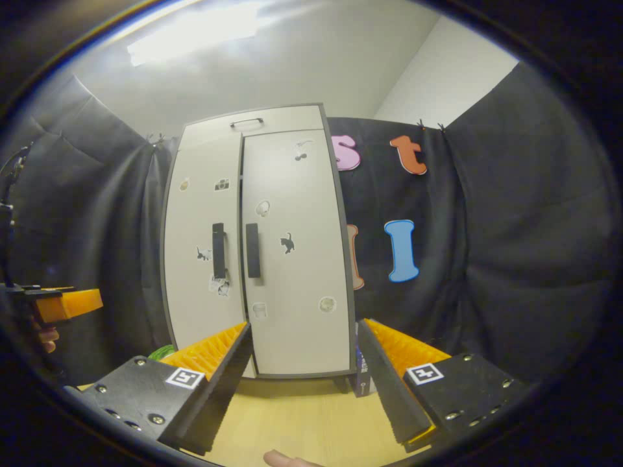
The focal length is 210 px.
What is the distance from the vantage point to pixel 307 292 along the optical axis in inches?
19.22

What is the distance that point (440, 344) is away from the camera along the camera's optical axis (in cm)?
84.8

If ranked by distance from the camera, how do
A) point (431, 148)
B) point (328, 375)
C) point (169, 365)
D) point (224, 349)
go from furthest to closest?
point (431, 148) → point (328, 375) → point (224, 349) → point (169, 365)

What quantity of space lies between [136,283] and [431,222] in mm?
1485

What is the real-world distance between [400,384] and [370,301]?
87.6cm

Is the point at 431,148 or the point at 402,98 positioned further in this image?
the point at 402,98

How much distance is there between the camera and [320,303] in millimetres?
483

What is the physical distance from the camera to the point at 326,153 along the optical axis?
0.567m

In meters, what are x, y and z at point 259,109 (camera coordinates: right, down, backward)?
(-0.184, -0.526, -0.627)

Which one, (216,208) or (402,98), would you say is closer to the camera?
(216,208)

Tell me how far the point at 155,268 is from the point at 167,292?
15.95 inches

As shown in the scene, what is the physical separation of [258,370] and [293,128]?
860mm

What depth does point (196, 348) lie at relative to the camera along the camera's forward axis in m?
0.092

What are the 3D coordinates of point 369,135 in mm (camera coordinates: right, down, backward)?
(324, -612, -996)

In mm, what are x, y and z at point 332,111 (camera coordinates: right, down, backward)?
(266, -1636, -2054)

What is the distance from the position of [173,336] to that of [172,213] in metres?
0.416

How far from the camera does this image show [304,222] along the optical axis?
1.700ft

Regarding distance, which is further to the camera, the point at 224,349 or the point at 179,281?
the point at 179,281

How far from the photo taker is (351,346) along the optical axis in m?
0.469

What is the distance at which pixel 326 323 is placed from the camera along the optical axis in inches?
18.79

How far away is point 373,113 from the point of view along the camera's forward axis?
6.955 feet

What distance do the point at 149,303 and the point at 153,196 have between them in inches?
22.89

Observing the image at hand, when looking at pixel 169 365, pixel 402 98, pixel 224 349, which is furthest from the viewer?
pixel 402 98
